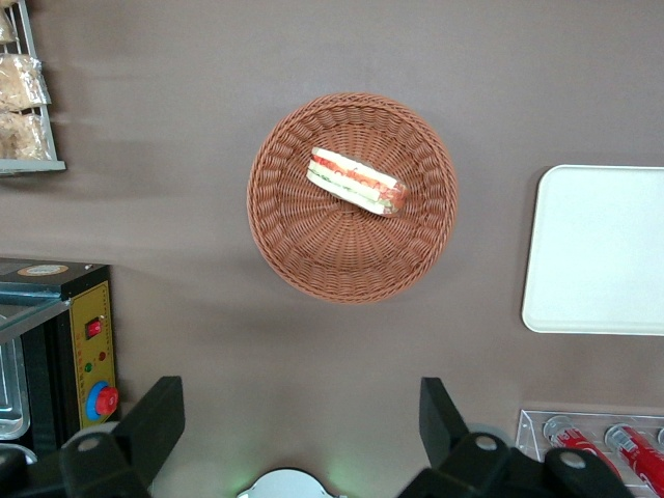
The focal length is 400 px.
Query: which one closer to camera, the sandwich @ column 352, row 182 or the spot at column 164, row 246?
Result: the sandwich @ column 352, row 182
Query: How far is the spot at column 320, row 210 away from the sandwich @ column 352, row 182?
Result: 10.9 centimetres
Query: What's the camera depth reading for the spot at column 635, row 223?
Result: 61.3 centimetres
Query: What depth would a depth sensor at the camera report for the spot at column 268, row 220?
Result: 59.2 centimetres
Query: From where this photo was taken, how far away is the spot at column 320, row 210?
Result: 61.1 centimetres
Query: Depth estimate for the spot at column 469, row 330, please.
Result: 65.8 centimetres
Query: Q: distance between the spot at column 635, row 223 and the spot at column 268, row 220?
Result: 55.9 centimetres
